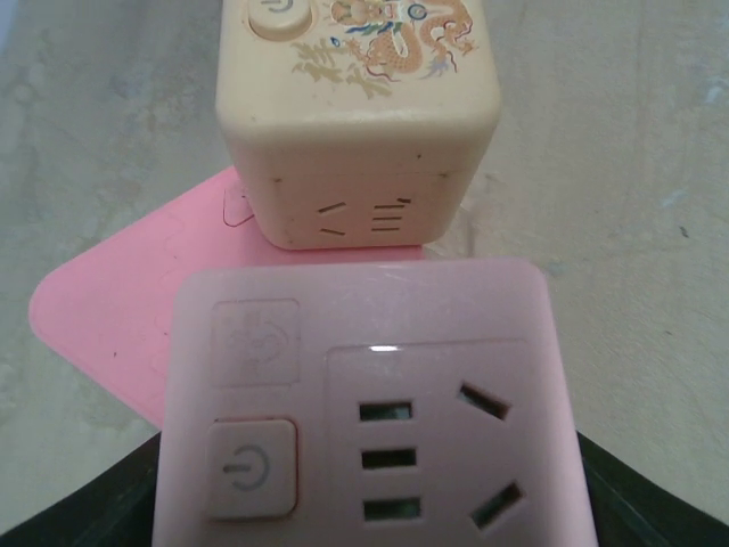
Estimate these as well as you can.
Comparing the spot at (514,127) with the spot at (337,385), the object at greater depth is the spot at (514,127).
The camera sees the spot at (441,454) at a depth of 6.2 cm.
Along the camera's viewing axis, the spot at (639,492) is 6.3 cm out.
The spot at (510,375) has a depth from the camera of 6.5 cm.
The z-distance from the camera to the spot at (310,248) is 12.7 cm.
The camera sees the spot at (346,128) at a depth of 8.2 cm.
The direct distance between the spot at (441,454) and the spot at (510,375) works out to 1.5 cm.
